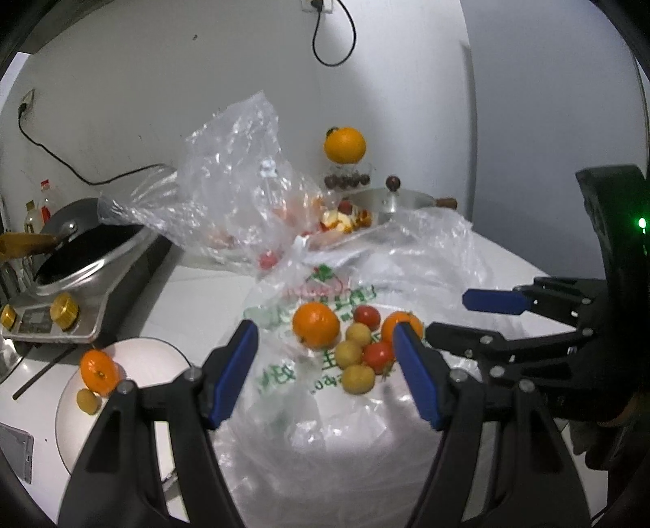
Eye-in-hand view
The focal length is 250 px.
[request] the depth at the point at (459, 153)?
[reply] The depth is 0.743 m.
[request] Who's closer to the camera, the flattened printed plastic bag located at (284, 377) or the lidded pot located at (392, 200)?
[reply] The flattened printed plastic bag is closer.
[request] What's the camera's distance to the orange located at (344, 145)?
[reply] About 0.508 m from the camera.
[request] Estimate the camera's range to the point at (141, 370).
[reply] Around 0.185 m.
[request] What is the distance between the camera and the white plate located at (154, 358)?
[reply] Roughly 0.192 m from the viewpoint.
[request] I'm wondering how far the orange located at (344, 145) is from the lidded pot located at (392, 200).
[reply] I get 0.184 m.
